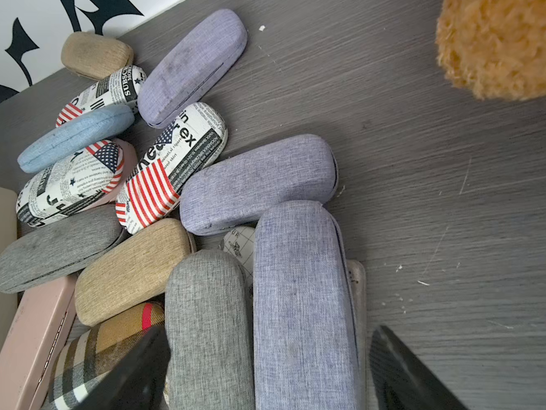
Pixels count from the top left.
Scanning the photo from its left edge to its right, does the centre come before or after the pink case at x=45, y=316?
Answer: after
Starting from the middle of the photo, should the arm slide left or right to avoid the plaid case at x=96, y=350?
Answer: right
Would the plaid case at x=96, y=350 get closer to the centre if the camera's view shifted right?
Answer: no
